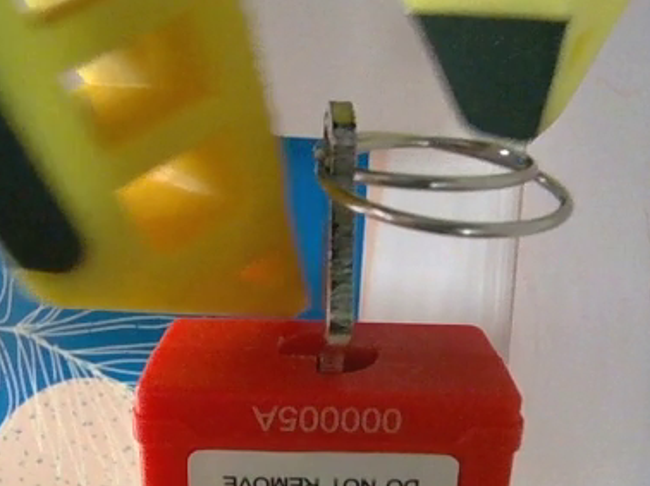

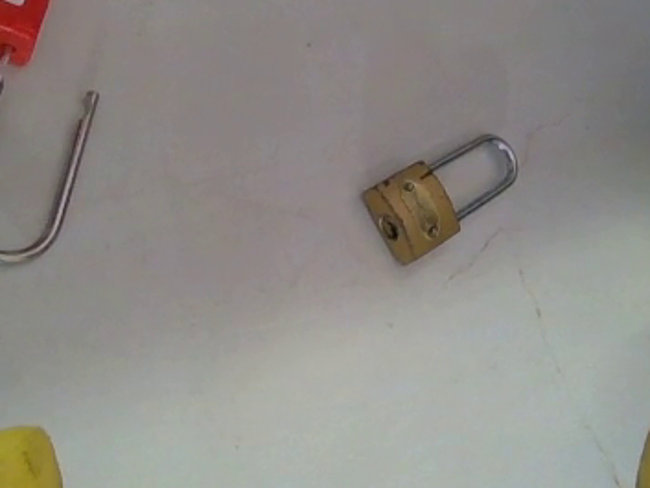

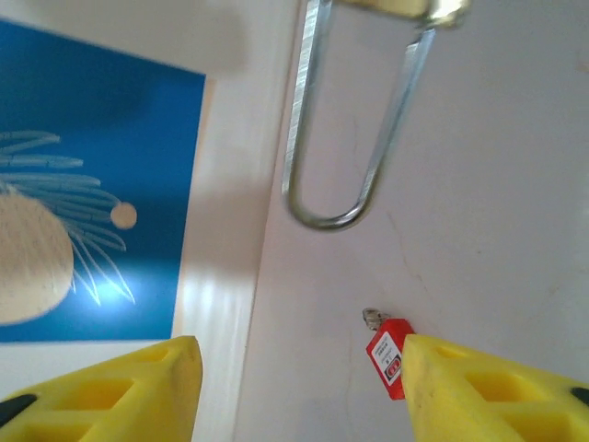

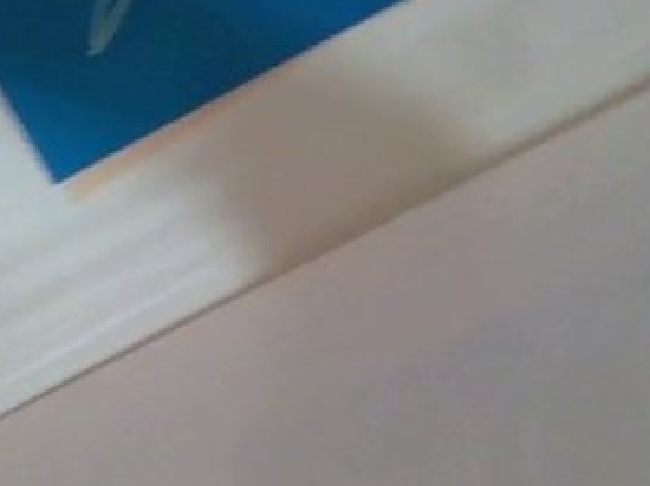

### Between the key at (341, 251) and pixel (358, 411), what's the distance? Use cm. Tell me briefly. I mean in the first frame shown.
Looks like 1.7 centimetres.

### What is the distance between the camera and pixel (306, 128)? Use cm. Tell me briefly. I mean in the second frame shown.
25.2 centimetres from the camera.

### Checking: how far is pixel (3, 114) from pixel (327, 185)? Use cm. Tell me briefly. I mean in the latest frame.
Close to 21.3 centimetres.

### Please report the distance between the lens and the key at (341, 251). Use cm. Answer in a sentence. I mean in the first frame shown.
I'd say 7.2 centimetres.

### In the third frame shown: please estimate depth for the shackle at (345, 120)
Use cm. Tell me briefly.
40.7 centimetres from the camera.

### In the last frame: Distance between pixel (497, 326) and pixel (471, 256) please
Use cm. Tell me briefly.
Just about 7.4 centimetres.

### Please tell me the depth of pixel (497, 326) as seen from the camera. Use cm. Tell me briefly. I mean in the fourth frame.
50.7 centimetres, roughly.

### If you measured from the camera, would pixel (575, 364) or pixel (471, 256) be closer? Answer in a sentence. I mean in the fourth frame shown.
Pixel (575, 364) is closer.

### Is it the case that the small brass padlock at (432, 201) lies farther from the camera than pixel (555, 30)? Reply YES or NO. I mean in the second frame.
NO

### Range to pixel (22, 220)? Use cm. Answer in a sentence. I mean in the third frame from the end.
That's 20.0 centimetres.

